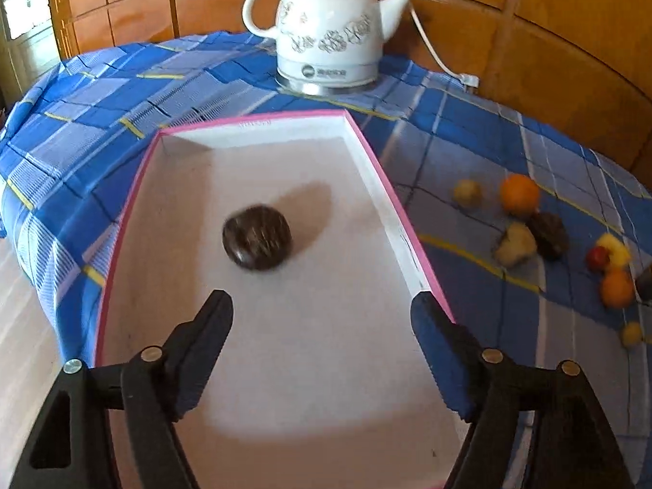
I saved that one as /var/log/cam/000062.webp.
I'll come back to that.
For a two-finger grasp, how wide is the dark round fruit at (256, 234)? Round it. Edge to edge, the dark round fruit at (256, 234) spans 0.04 m.
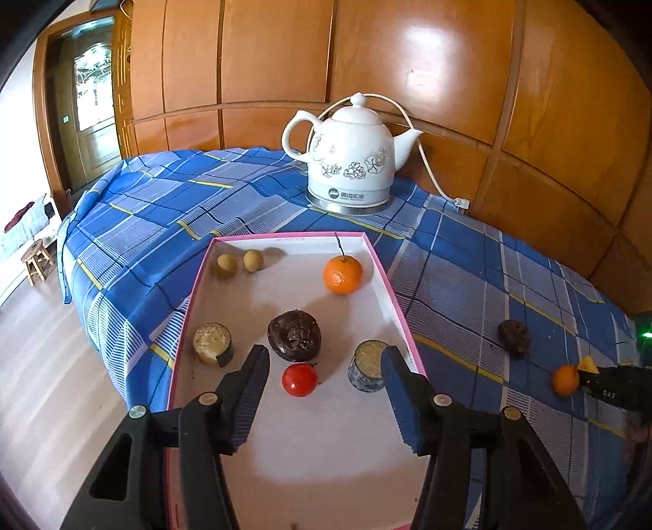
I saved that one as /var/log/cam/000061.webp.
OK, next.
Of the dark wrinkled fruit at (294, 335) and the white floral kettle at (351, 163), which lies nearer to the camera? Of the dark wrinkled fruit at (294, 335) and the white floral kettle at (351, 163), the lower depth value goes to the dark wrinkled fruit.
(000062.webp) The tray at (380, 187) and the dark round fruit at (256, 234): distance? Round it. The vector from the tray at (380, 187) to the dark round fruit at (256, 234) has a length of 0.09 m.
